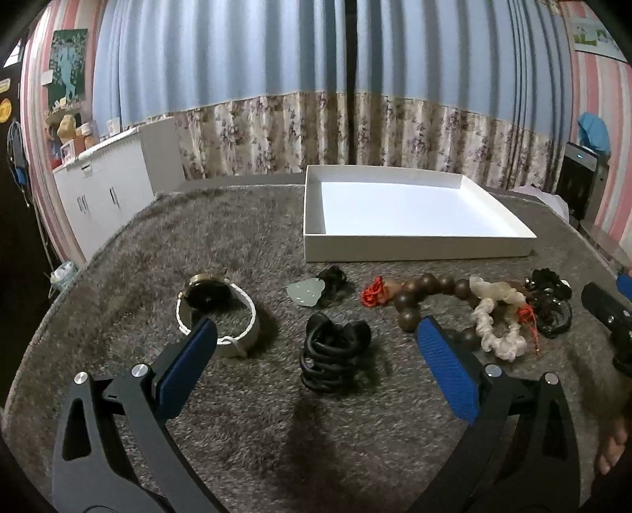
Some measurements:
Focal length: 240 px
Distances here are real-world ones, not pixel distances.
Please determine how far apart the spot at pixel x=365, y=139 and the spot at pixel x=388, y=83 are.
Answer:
Looks like 40.6 cm.
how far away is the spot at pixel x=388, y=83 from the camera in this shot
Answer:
117.2 cm from the camera.
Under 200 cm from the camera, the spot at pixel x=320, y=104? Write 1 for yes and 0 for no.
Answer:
1
